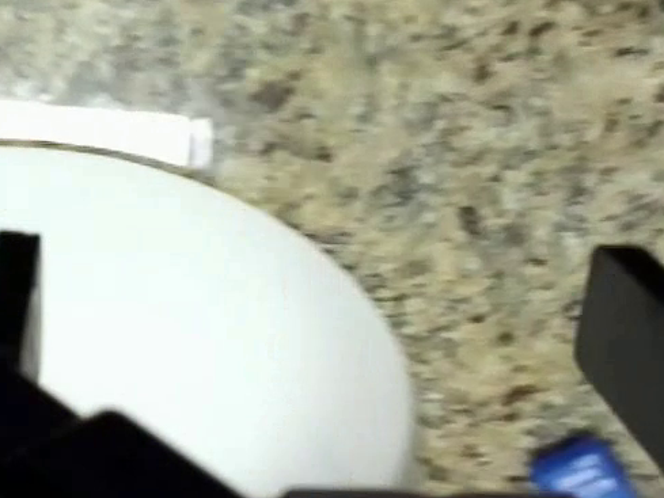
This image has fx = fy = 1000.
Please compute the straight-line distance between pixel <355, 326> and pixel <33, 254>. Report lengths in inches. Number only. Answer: 15.1
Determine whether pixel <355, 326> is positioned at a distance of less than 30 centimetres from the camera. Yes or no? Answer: No
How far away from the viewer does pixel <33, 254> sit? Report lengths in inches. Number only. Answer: 5.7
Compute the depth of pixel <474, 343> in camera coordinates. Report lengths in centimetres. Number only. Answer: 53.9
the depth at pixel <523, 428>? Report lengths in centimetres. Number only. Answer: 56.9
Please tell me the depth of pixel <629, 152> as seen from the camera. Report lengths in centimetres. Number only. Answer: 50.7
